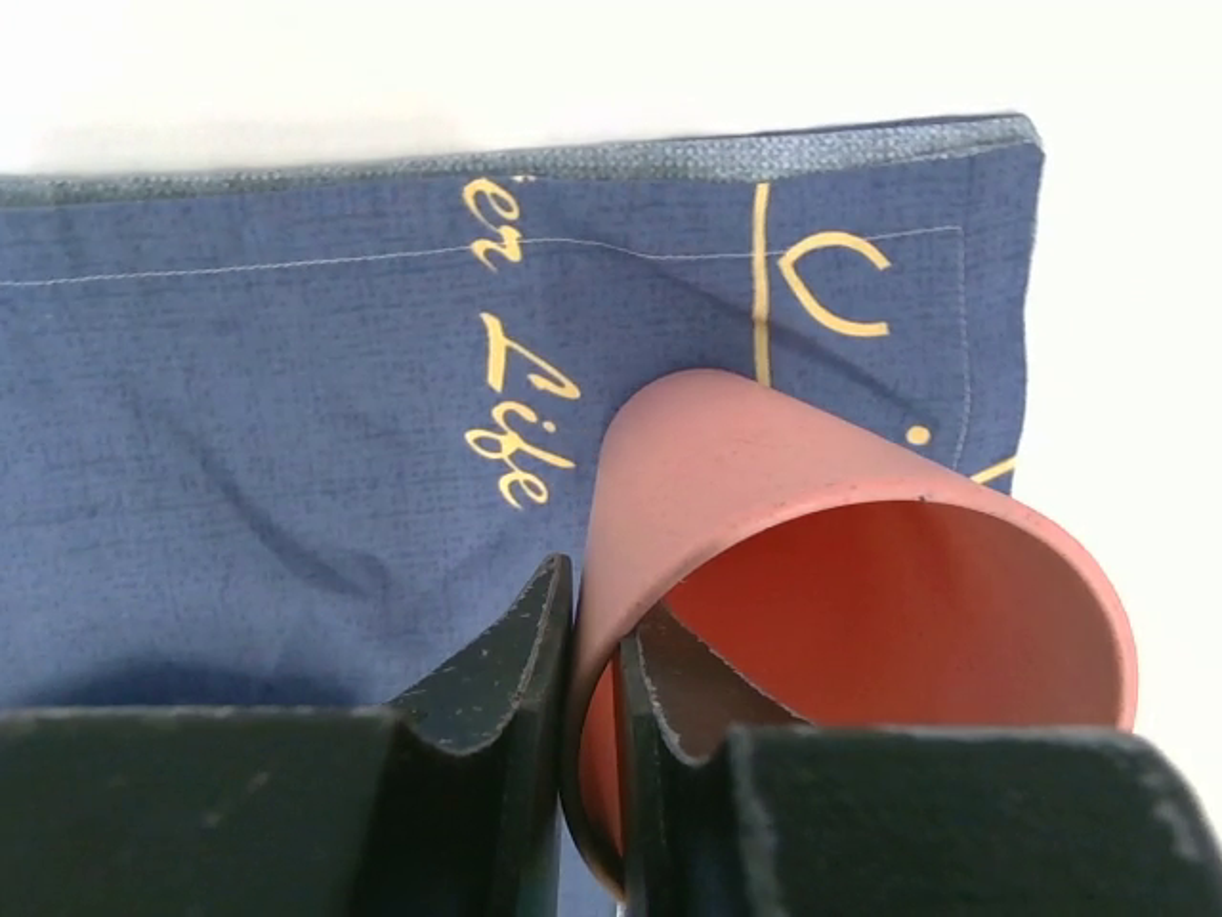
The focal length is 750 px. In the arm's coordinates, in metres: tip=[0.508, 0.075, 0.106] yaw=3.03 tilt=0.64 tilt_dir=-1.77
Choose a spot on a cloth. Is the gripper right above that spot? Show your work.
Cloth: at (249, 383)
Where the gripper would land: (579, 470)
Error right in the picture ≈ -0.094 m
Error up in the picture ≈ 0.028 m
Picture right, in the arm's axes = (cos(yaw), sin(yaw)) = (cos(3.03), sin(3.03)) = (-0.994, 0.111)
Picture up, in the arm's axes = (-sin(yaw), cos(yaw)) = (-0.111, -0.994)
Move = error right × picture right + error up × picture up = -0.094 × (-0.994, 0.111) + 0.028 × (-0.111, -0.994) = (0.090, -0.038) m
New position = tip + move = (0.508, 0.075) + (0.090, -0.038) = (0.598, 0.037) m
Distance to move = √(0.090² + (-0.038)²) = 0.098 m
Lined up (within 0.02 m)? 0.098 ≥ 0.02, so no
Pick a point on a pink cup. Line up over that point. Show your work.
Pink cup: at (802, 497)
Where the gripper would land: (579, 470)
Error right in the picture ≈ 0.027 m
Error up in the picture ≈ 0.025 m (as if seen from straight overhead; perspective puts the point's pixel below the landing spot)
Picture right, in the arm's axes = (cos(yaw), sin(yaw)) = (cos(3.03), sin(3.03)) = (-0.994, 0.111)
Picture up, in the arm's axes = (-sin(yaw), cos(yaw)) = (-0.111, -0.994)
Move = error right × picture right + error up × picture up = 0.027 × (-0.994, 0.111) + 0.025 × (-0.111, -0.994) = (-0.030, -0.022) m
New position = tip + move = (0.508, 0.075) + (-0.030, -0.022) = (0.478, 0.053) m
Distance to move = √((-0.030)² + (-0.022)²) = 0.037 m
Lined up already (within 0.02 m)? 0.037 ≥ 0.02, so no
